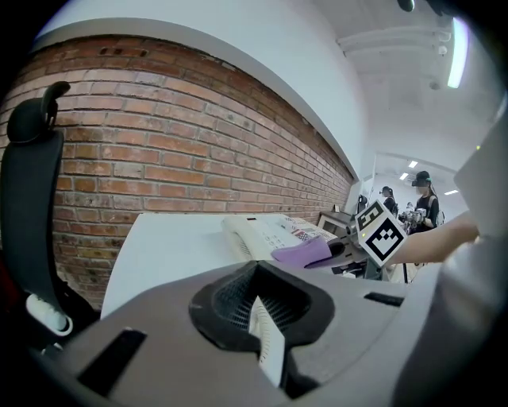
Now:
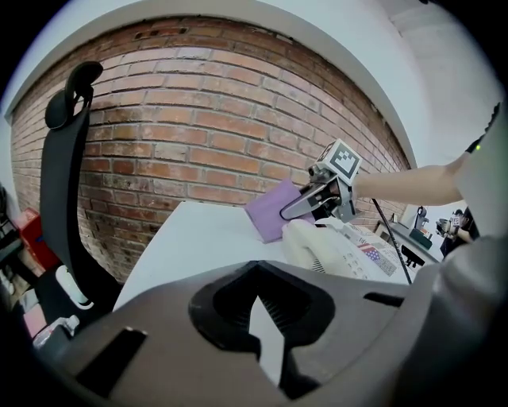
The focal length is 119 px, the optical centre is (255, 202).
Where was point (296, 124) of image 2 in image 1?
[233, 142]
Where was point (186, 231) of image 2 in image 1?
[149, 236]
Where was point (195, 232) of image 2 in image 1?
[156, 236]
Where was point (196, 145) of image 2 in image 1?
[150, 164]
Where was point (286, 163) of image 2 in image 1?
[226, 174]
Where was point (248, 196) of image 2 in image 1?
[196, 204]
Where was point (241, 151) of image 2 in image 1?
[188, 167]
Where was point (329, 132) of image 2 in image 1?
[261, 146]
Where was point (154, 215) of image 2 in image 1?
[115, 230]
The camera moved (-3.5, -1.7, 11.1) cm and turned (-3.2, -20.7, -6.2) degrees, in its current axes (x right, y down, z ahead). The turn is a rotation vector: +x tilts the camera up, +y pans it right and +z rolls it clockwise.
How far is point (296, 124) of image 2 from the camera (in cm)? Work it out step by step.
Match in image 1: (233, 142)
Lens distortion: too large to triangulate
Estimated depth ≈ 37.8 cm
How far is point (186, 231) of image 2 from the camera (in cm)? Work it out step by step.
Match in image 1: (149, 236)
Lens distortion: too large to triangulate
Estimated depth ≈ 25.0 cm
